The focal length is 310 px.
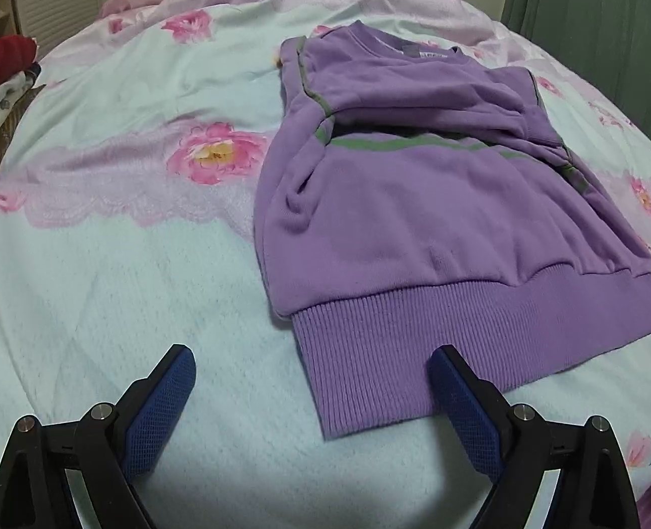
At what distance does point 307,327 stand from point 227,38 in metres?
0.354

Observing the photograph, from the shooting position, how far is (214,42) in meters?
0.274

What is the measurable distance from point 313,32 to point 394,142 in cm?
23.8

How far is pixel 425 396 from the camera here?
101mm

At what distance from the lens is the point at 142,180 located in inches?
6.99

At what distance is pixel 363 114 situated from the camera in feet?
0.673

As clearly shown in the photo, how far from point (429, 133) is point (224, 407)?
23.6 centimetres

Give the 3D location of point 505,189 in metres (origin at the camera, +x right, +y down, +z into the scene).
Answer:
(0.123, -0.051, 0.180)

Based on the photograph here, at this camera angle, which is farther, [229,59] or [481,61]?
[481,61]

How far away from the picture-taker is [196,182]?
0.597 feet

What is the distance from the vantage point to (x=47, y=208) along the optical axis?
0.445ft

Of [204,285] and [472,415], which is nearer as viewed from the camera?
[472,415]

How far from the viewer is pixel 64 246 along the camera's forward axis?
118 mm

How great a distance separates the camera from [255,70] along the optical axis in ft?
0.897

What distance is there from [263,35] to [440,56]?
8.79 inches

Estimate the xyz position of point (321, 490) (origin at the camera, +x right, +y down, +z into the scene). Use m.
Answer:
(0.000, 0.070, 0.078)

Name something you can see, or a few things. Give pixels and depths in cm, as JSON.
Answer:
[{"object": "small purple sweatshirt", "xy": [441, 204], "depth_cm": 16.2}, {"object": "pale blue quilt", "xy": [115, 274], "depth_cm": 11.7}]

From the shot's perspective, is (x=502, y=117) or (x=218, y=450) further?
(x=502, y=117)
